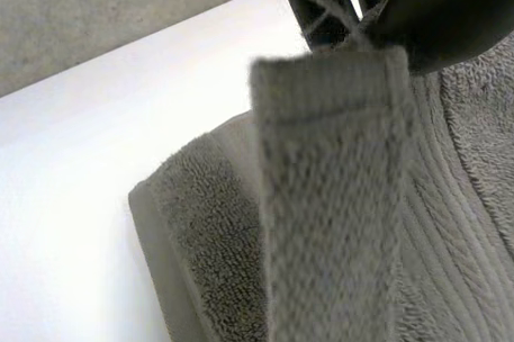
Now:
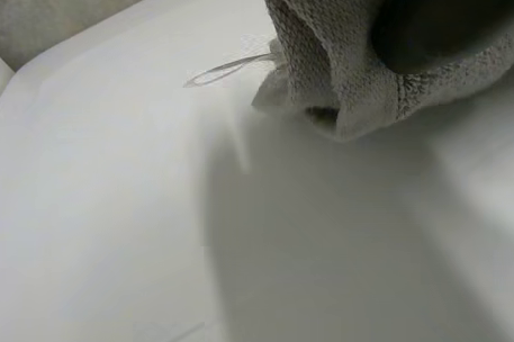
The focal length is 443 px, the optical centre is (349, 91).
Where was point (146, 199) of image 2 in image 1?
out of view
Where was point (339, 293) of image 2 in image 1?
out of view
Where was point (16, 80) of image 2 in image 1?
out of view
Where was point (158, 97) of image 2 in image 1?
out of view
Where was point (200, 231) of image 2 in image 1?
out of view
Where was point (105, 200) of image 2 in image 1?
out of view
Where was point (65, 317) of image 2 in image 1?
out of view
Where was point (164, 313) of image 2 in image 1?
out of view
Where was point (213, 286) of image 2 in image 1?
out of view
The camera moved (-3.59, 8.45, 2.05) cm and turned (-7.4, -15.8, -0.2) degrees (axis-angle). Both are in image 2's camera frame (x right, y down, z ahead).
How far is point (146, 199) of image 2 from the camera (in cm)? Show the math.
In image 1: out of view, so can't triangulate
Depth ≈ 22.1 cm
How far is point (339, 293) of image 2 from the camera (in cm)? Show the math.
In image 1: out of view, so can't triangulate
Depth ≈ 14.4 cm
